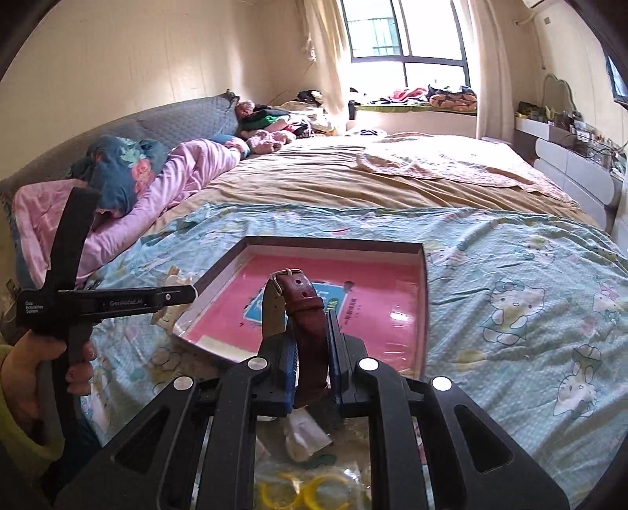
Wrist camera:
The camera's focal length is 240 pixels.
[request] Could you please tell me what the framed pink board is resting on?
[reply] The bed
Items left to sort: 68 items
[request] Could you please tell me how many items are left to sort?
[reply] There are 68 items left to sort.
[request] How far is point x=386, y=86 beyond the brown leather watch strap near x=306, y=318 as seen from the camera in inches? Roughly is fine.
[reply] 93
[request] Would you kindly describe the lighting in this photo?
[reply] Bright daylight comes in through the window at the back of the room.
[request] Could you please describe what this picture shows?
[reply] A black gripper holds a brown leather strap above a bed with a patterned blue sheet, where a framed pink board lies, while a hand grips a black handle on the left.
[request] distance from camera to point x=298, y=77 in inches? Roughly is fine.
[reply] 90
